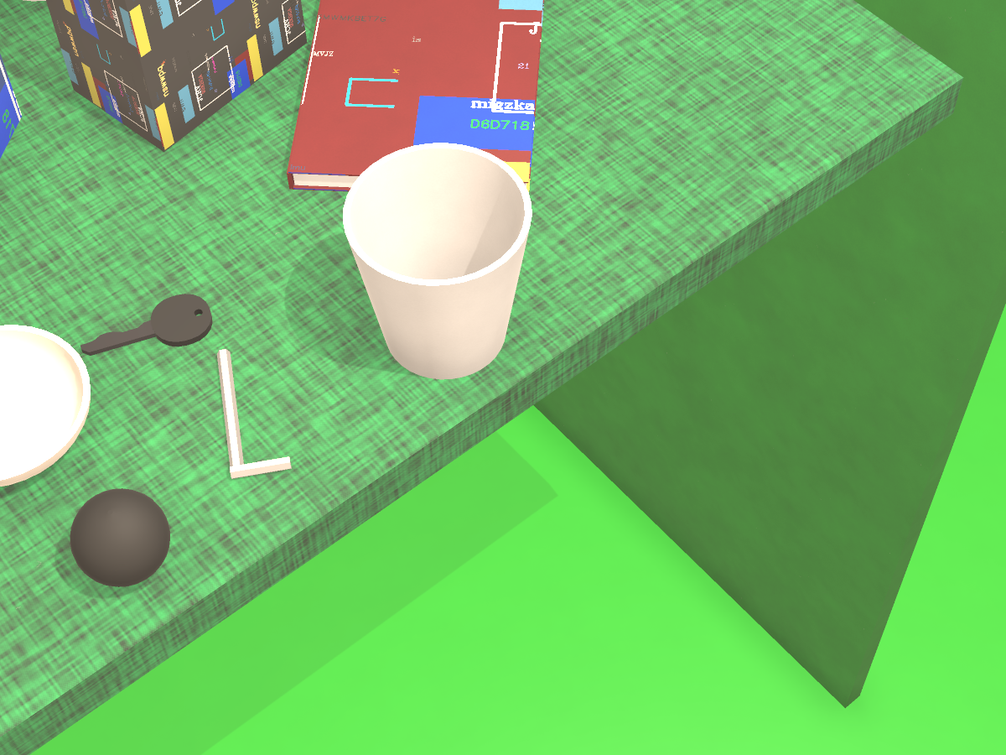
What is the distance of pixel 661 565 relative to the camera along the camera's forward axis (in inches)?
66.85

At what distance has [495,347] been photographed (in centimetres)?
74.3

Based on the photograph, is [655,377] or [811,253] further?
[655,377]

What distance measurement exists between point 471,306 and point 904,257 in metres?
0.54

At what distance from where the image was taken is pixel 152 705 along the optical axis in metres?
1.62

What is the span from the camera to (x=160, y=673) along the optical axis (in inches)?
64.40

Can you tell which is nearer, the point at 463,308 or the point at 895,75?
the point at 463,308

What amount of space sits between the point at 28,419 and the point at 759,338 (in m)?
0.75

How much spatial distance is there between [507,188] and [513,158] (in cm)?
9.7

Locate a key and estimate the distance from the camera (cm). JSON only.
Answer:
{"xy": [163, 325], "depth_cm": 76.2}

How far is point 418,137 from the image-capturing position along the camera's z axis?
2.680 ft

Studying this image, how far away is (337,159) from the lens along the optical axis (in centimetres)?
80.9

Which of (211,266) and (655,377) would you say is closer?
(211,266)

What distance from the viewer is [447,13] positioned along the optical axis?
2.849ft

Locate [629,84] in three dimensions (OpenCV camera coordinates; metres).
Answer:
(0.065, -0.150, 0.854)

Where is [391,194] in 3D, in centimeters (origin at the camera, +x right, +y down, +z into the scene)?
(-4.8, -8.0, 72.6)

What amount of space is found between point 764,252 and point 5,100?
2.099 feet

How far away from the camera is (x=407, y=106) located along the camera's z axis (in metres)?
0.83

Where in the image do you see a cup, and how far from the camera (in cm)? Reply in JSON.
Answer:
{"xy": [439, 237], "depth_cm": 75.4}
